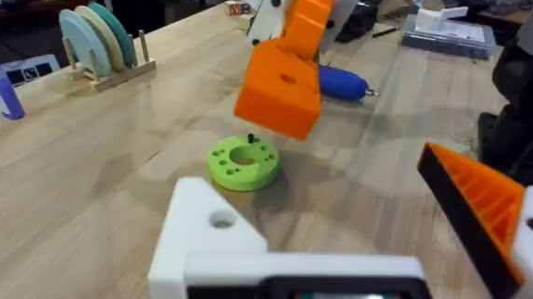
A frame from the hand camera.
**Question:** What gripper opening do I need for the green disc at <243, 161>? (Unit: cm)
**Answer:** around 8.4 centimetres

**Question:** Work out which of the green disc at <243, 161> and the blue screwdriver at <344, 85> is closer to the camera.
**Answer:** the green disc

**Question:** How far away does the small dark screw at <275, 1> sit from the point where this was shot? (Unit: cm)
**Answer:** around 27.4 centimetres

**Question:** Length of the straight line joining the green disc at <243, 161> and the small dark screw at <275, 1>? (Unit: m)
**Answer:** around 0.214 metres

